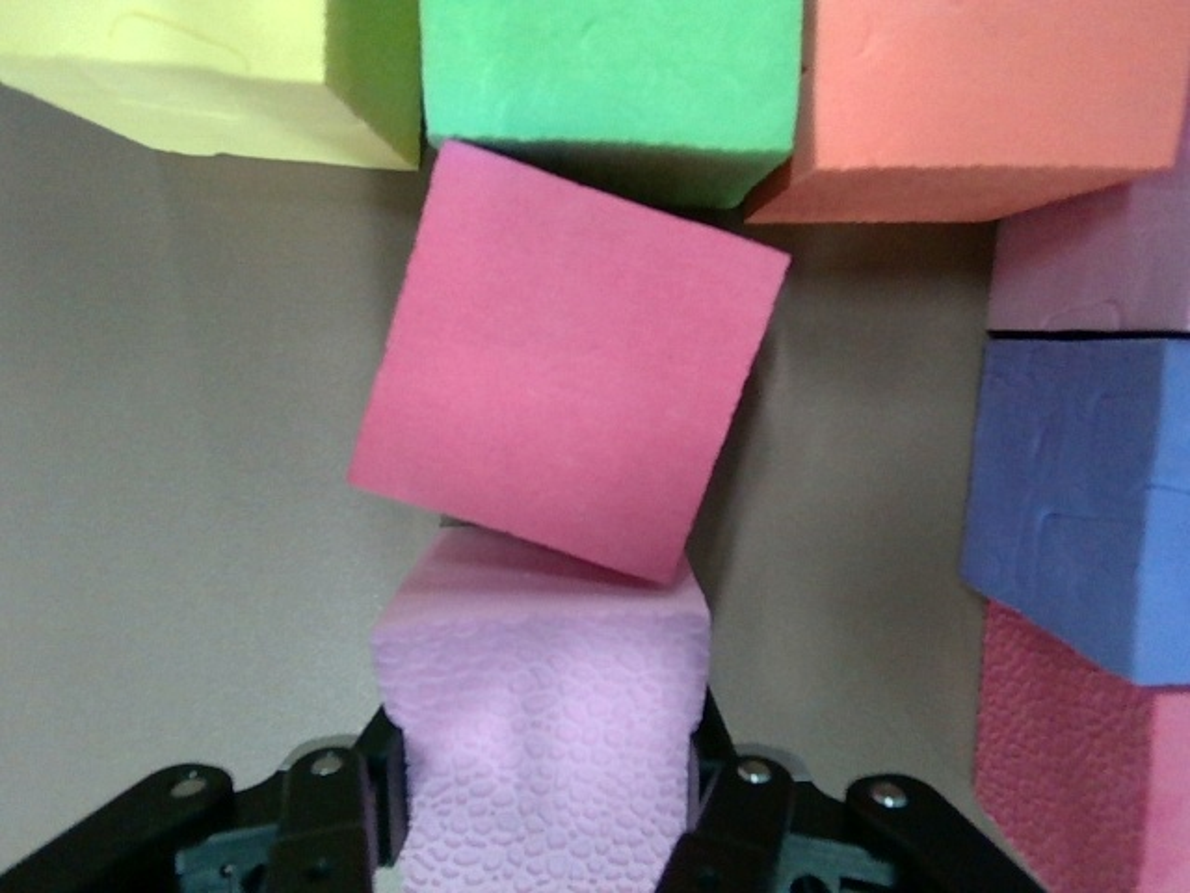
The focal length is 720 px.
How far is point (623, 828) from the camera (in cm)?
12.8
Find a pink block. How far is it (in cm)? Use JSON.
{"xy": [577, 333], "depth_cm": 11.7}
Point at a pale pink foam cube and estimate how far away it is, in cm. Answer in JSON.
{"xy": [543, 674], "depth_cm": 12.3}
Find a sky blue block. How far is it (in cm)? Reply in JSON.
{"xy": [1075, 540], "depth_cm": 14.2}
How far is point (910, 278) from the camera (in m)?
0.174
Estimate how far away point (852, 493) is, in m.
0.183
